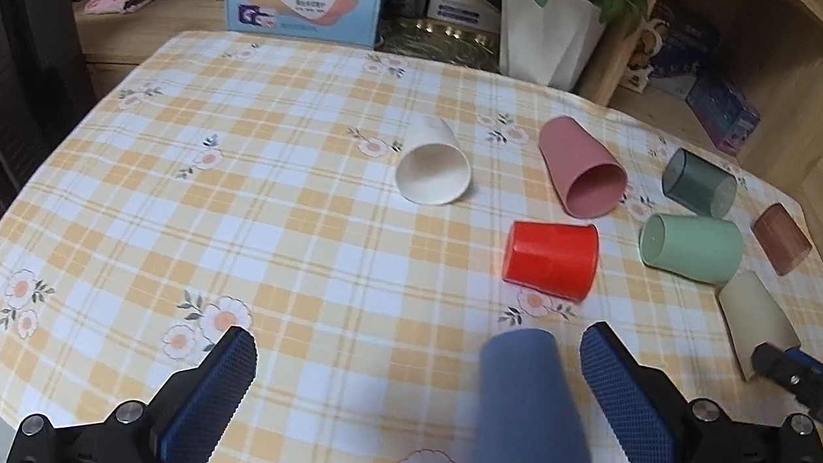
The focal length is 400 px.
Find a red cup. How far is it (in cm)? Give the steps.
Position in the image: (554, 259)
Edges: (545, 293), (556, 223)
Span in pixels = √((556 - 545)² + (293 - 223)²) = 71 px
Real span ≈ 5.4 cm
Distance from the camera = focal length · real span / span in pixels = 400 · 5.4 / 71 = 30.4 cm
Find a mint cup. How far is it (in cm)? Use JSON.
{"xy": [692, 247], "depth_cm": 32.3}
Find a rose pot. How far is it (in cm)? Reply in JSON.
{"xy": [547, 44], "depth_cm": 49.6}
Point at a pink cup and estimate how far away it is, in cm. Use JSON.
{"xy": [580, 153], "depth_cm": 36.3}
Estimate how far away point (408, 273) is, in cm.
31.0
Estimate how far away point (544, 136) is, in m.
0.42
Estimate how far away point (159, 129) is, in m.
0.37
